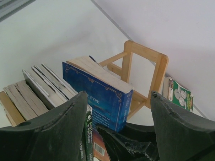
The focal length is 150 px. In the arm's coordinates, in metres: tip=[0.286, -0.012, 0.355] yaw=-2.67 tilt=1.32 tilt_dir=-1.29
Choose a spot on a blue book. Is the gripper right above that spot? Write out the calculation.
Blue book: at (100, 101)
Spot straight below the gripper: (43, 121)
Error right in the image ≈ 0.044 m
Error up in the image ≈ 0.019 m
Image right, in the arm's axes = (cos(yaw), sin(yaw)) = (cos(-2.67), sin(-2.67)) = (-0.891, -0.454)
Image up, in the arm's axes = (-sin(yaw), cos(yaw)) = (0.454, -0.891)
Move = error right × image right + error up × image up = 0.044 × (-0.891, -0.454) + 0.019 × (0.454, -0.891) = (-0.031, -0.037) m
Target = tip + move = (0.286, -0.012) + (-0.031, -0.037) = (0.255, -0.049) m
Length of the move = √((-0.031)² + (-0.037)²) = 0.048 m
Lined up (within 0.02 m)? 0.048 ≥ 0.02, so no
